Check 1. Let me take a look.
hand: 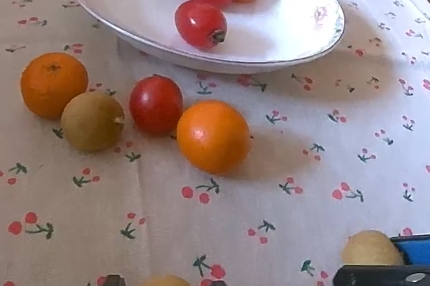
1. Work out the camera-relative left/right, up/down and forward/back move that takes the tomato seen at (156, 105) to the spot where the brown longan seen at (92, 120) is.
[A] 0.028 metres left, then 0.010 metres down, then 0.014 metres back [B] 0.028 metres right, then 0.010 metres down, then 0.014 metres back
[A] 0.028 metres left, then 0.010 metres down, then 0.014 metres back
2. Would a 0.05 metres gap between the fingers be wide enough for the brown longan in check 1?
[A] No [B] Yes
[B] Yes
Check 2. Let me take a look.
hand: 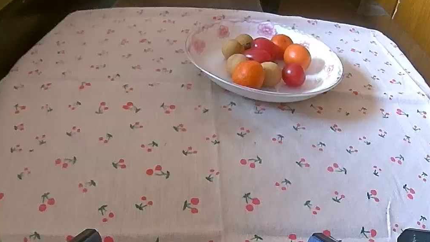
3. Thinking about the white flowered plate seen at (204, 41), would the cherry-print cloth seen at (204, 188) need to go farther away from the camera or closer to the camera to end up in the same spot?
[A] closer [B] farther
[B] farther
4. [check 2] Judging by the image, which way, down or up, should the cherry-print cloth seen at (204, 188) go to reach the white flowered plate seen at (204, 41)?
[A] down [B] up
[B] up
